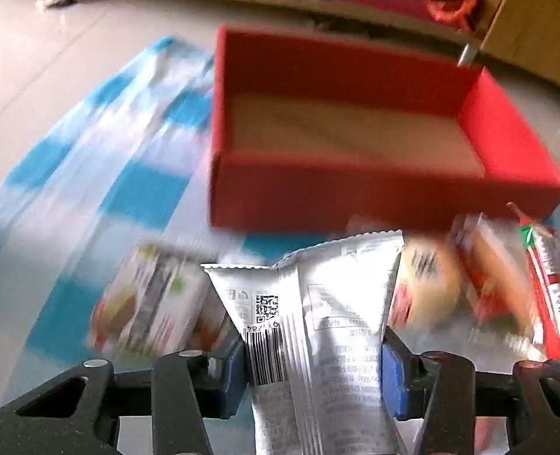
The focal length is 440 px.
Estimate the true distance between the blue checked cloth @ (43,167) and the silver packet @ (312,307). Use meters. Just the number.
0.284

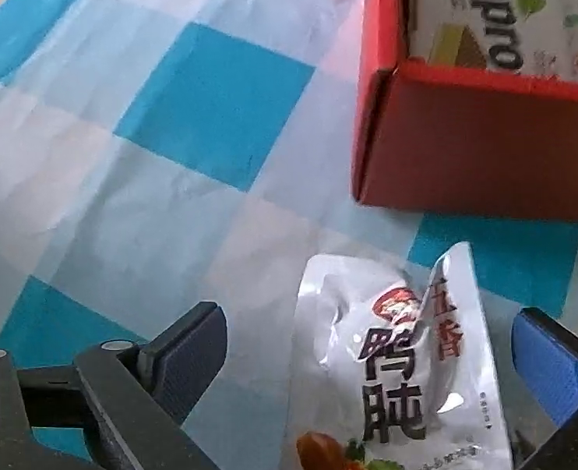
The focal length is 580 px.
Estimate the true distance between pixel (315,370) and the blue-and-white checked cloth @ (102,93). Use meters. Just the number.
0.127

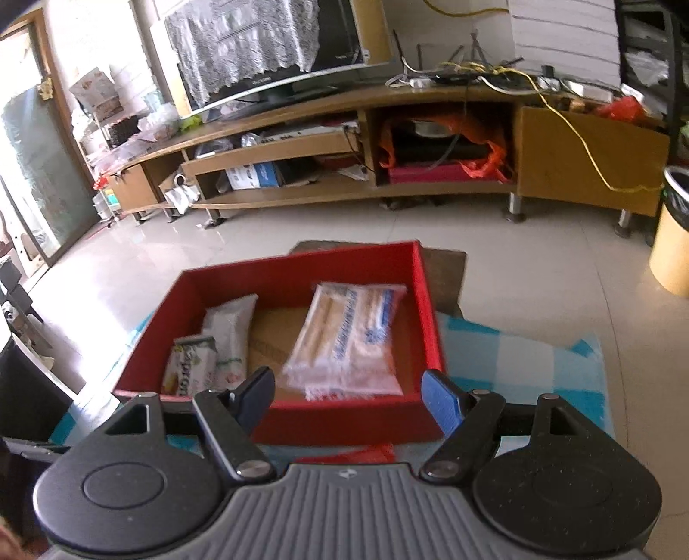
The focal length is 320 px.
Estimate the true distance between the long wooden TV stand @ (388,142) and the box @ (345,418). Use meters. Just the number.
0.777

